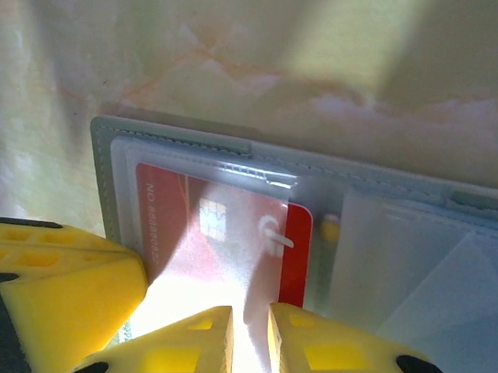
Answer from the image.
Operator: In 3D, how far are the fingertips from the red card at (215, 227)? Give it in inches. No need to be exact.
Robot: 1 inch
Operator: In 3D, how far are the fingertips from the card holder at (179, 141)?
A) 2 inches
B) 1 inch
Robot: A) 2 inches
